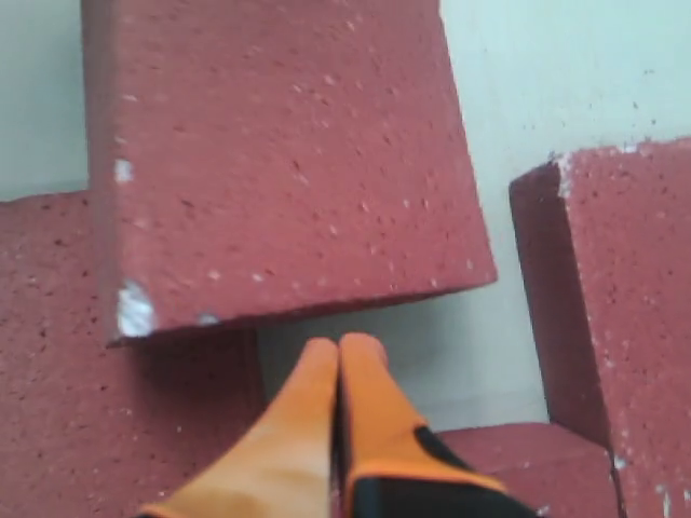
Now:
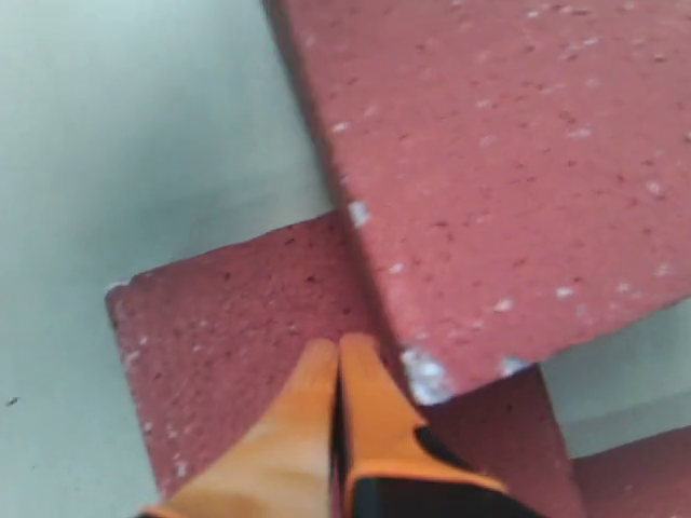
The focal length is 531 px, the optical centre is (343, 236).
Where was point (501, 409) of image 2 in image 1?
[202, 376]
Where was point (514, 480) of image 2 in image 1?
[201, 440]
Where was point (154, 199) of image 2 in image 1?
out of view
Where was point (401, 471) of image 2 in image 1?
on the gripper
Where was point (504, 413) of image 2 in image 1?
[204, 381]
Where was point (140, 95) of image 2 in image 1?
out of view
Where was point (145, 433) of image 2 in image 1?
out of view
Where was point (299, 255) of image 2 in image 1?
[53, 220]
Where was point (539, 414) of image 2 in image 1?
[234, 385]
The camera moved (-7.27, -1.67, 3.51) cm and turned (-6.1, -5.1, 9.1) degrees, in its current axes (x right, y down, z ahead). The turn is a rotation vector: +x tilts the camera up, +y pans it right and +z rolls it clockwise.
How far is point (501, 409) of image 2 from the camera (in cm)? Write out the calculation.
In image 1: (202, 376)
Lens distortion: small
Corrected for the turn = (202, 376) rotated by (6.1, 5.1, -9.1) degrees = (272, 331)
Shift in x = 272 - 501 = -229 px
Pixels from centre = 272 - 343 = -71 px
Depth = (focal length * move right - pixels from centre * move ahead) / shift = (531 * (-7.27) - (-71) * 3.51) / (-229) = (-3860.37 - (-249.21)) / (-229) = -3611.16 / (-229) = 15.8 cm
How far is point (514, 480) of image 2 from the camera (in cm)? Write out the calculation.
In image 1: (201, 440)
Lens distortion: small
Corrected for the turn = (201, 440) rotated by (6.1, 5.1, -9.1) degrees = (282, 390)
Shift in x = 282 - 514 = -232 px
Pixels from centre = 282 - 343 = -61 px
Depth = (focal length * move right - pixels from centre * move ahead) / shift = (531 * (-7.27) - (-61) * 3.51) / (-232) = (-3860.37 - (-214.11)) / (-232) = -3646.26 / (-232) = 15.7 cm
